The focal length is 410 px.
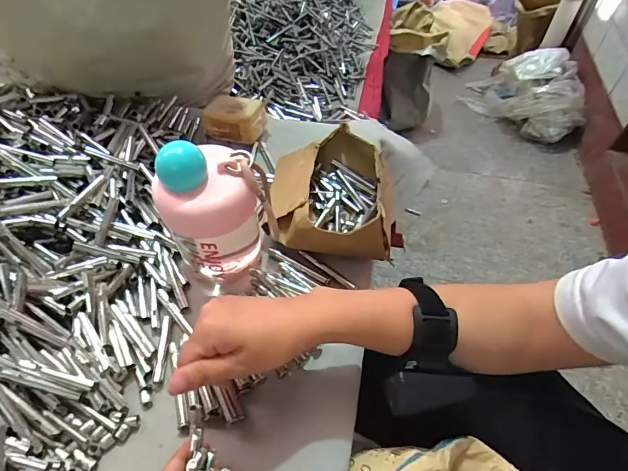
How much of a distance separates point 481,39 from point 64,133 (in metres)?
2.515

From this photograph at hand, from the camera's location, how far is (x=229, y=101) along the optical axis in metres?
0.595

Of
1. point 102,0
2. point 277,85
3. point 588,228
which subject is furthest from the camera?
point 588,228

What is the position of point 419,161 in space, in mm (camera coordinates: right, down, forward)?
(173, -122, 688)

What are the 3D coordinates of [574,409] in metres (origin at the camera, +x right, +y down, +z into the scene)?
(0.235, 0.158, 0.383)

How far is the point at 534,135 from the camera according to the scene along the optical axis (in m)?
1.743

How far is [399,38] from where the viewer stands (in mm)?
1539

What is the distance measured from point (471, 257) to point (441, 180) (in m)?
0.361

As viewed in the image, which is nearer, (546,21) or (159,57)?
(159,57)

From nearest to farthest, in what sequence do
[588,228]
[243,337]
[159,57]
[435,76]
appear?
1. [243,337]
2. [159,57]
3. [588,228]
4. [435,76]

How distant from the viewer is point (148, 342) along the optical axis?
0.391m

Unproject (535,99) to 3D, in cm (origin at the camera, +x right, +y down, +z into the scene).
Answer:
(88.9, -54.6, 169.4)

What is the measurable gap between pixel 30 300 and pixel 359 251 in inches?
12.96

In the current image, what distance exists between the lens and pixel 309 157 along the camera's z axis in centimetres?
49.9

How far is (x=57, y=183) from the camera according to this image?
0.448 meters

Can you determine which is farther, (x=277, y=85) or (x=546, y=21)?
(x=546, y=21)

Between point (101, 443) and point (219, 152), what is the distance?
0.885 ft

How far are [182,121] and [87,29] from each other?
0.161 meters

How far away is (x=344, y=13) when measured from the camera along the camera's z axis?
1.315 meters

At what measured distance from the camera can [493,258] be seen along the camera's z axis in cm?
132.9

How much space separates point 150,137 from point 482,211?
4.017ft

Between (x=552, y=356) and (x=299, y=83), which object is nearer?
(x=552, y=356)

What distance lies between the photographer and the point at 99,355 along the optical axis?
36.4cm
